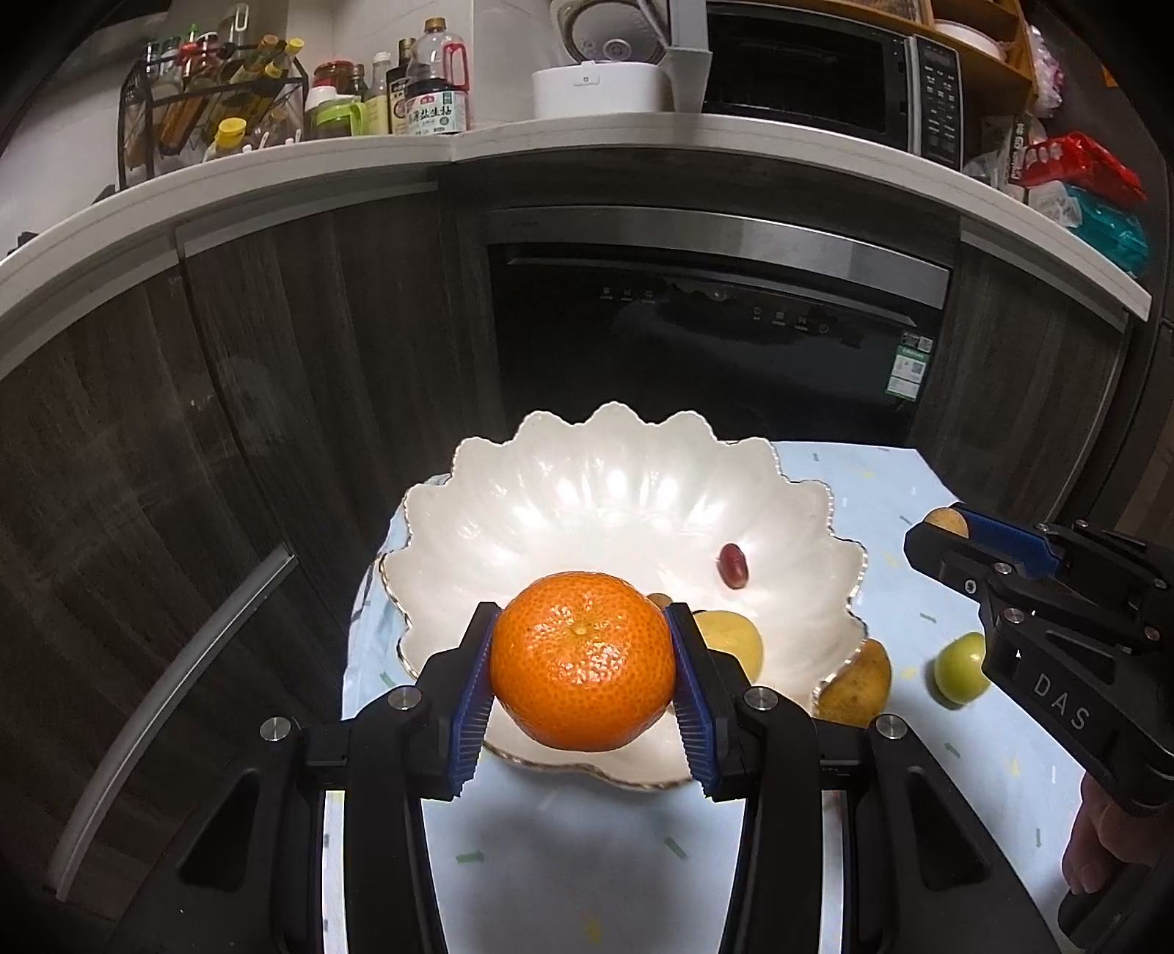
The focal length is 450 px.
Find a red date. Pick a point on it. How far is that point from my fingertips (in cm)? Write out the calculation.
Where the fingertips would meet: at (579, 618), depth ≈ 13.1 cm
Red date: at (731, 561), depth ≈ 29.4 cm
Ahead = object depth - fingertip depth = 29.4 - 13.1 = 16.3 cm
Right of the fingertips ≈ 10.3 cm
Down from the fingertips ≈ 0.7 cm
Distance = √(ahead² + right² + down²) = √(16.3² + 10.3² + 0.7²) = 19.3 cm
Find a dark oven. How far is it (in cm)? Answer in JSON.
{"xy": [784, 332], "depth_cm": 46.6}
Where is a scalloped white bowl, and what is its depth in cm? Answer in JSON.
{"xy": [629, 498], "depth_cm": 35.3}
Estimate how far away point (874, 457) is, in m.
0.413
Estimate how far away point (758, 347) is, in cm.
49.1
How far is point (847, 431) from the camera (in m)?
0.507
